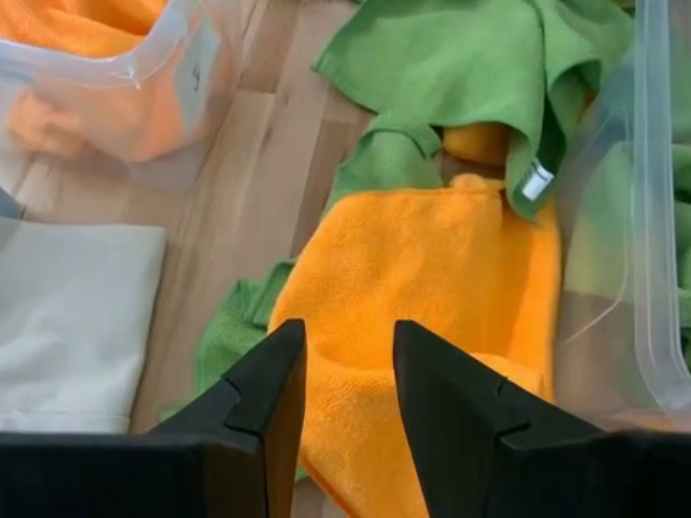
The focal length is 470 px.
Compute the lateral displacement of the white canvas tote bag @ (7, 311) from the center of the fingertips.
a. right 20.6 cm b. left 20.6 cm
Answer: b
Compute the lateral displacement of the orange towel @ (439, 288) from the center of the fingertips.
a. right 6.6 cm b. left 6.6 cm
Answer: a
Suppose you drive the end effector forward by 10 cm. Would you still come up short of the white canvas tote bag @ (7, 311)?
a. No b. Yes
Answer: b
what's the forward distance to the orange towel @ (439, 288) from the fingertips along the gripper's axis
a. 16.5 cm b. 10.9 cm
Answer: a
